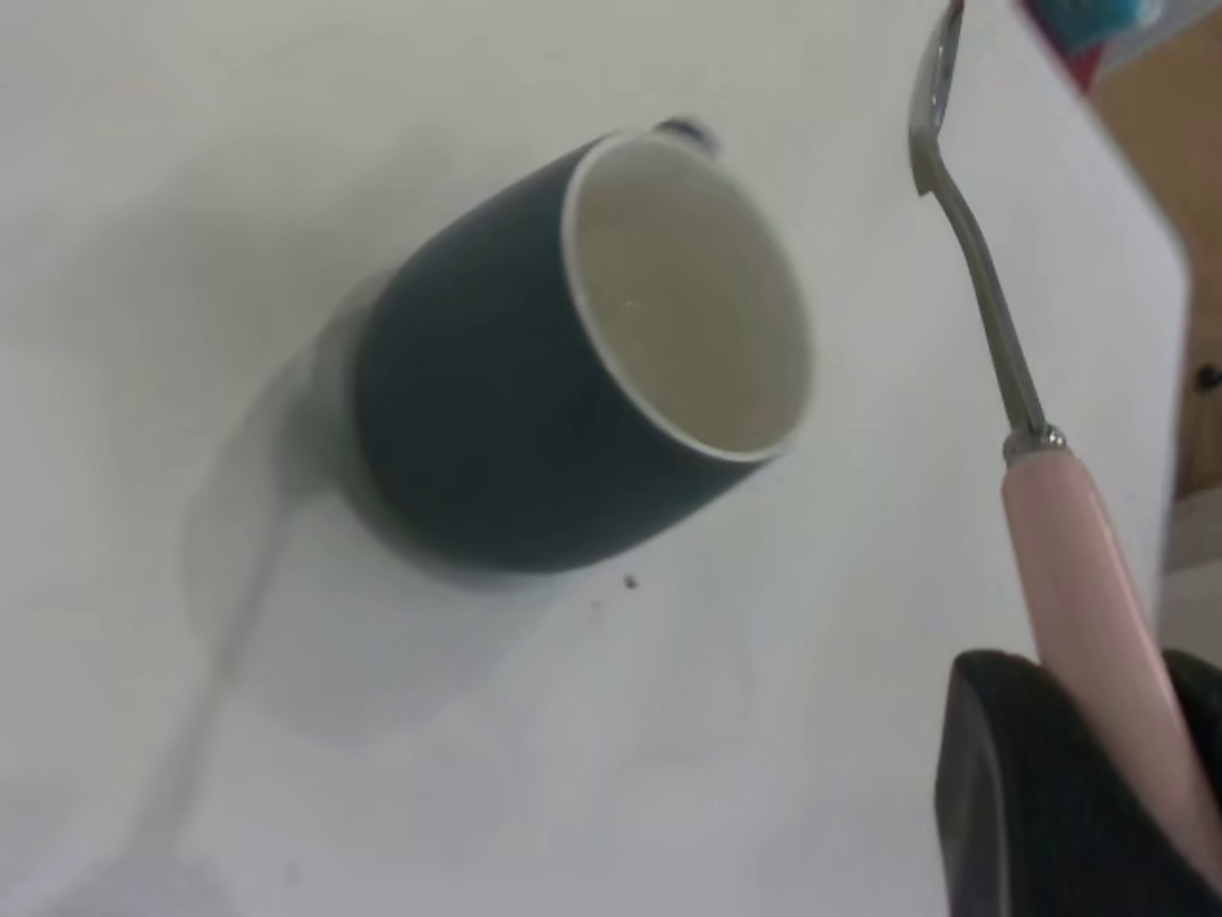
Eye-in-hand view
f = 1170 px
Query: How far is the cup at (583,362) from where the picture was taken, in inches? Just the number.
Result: 9.1
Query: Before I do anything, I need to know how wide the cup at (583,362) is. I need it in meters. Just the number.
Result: 0.115
